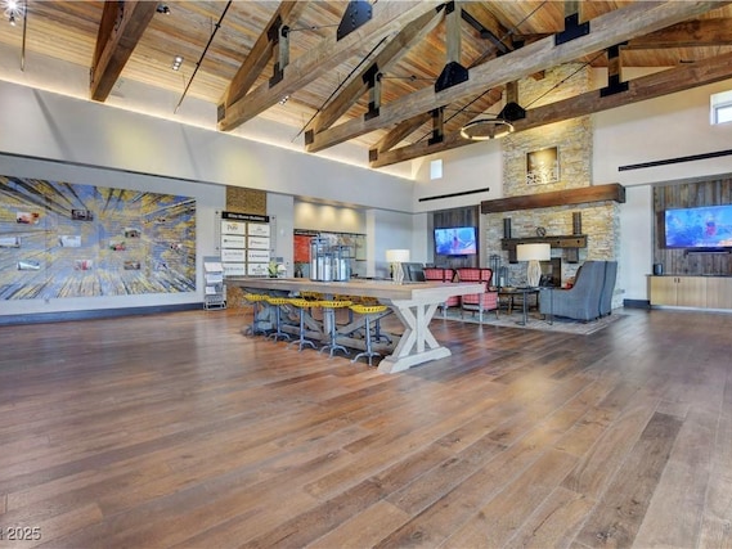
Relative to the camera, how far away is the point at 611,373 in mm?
3231

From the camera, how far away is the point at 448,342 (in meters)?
4.68

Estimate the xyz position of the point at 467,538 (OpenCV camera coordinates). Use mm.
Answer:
(347, 896, 1274)

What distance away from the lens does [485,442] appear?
6.51ft

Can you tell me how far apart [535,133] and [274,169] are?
21.6 ft

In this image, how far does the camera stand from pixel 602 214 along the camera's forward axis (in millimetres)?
8200

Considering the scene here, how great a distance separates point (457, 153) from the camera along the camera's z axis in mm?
11287

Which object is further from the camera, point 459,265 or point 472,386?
point 459,265

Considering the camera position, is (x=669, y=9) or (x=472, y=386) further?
(x=669, y=9)

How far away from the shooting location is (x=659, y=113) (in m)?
7.81

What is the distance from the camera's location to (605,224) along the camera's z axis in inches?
321

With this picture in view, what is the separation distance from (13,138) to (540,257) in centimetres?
865

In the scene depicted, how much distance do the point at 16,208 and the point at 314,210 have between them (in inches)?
250

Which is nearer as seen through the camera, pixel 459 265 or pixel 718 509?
pixel 718 509

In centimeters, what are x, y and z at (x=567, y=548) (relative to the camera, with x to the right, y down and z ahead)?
(66, 90, 121)

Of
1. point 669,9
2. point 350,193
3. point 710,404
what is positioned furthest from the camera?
point 350,193

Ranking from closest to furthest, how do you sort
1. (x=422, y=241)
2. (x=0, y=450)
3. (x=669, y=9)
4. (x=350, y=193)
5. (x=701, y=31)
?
(x=0, y=450) < (x=669, y=9) < (x=701, y=31) < (x=350, y=193) < (x=422, y=241)

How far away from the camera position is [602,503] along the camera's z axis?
144 cm

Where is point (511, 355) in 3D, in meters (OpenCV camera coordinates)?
(1.54, 0.86, 3.95)

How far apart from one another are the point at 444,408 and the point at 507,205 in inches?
326

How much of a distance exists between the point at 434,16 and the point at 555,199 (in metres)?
5.04

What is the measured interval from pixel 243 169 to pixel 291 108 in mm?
1809

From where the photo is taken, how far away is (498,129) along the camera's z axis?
240 inches
